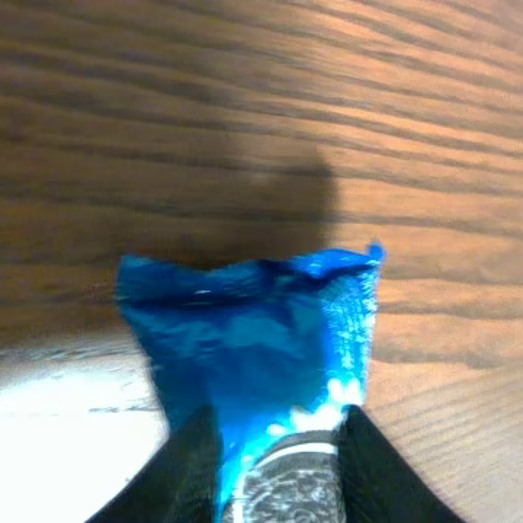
- From the fingertips, how far forward (along the gripper axis) is the blue packet in mm? Roughly is fine.
- 13 mm
- Lateral shift needed to align the end effector with the blue packet in mm? Roughly is fine.
- left 4 mm
- Gripper vs the blue packet in the camera picture: move up or move down to point straight at it?
- up
